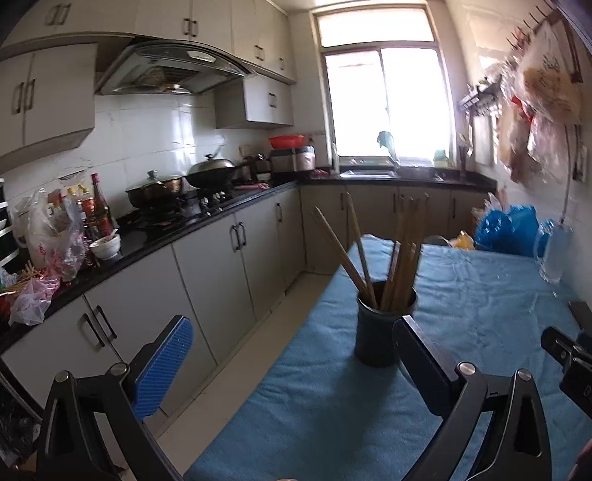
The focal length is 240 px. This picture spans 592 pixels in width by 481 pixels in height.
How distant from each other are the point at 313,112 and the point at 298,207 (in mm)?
985

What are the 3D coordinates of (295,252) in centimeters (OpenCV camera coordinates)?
(-0.3, 8.8, 177.8)

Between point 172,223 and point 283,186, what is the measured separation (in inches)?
31.72

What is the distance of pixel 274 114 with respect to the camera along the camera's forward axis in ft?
5.83

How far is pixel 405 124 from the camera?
1.76 metres

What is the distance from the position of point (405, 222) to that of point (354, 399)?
243 millimetres

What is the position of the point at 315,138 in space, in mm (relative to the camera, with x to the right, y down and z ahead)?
(182, -953, 2077)

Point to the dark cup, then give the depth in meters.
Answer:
(377, 330), 0.261 meters

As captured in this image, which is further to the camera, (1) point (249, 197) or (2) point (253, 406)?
(1) point (249, 197)

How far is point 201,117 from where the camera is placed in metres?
1.45

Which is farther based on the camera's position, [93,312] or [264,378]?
[93,312]

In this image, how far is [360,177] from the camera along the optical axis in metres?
1.58

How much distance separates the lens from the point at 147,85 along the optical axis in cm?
91.9

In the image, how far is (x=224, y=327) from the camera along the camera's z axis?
1097mm

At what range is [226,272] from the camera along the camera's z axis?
1.09 meters

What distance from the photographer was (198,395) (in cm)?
89.9

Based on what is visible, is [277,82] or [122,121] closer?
[122,121]

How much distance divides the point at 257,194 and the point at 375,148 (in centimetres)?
131.4
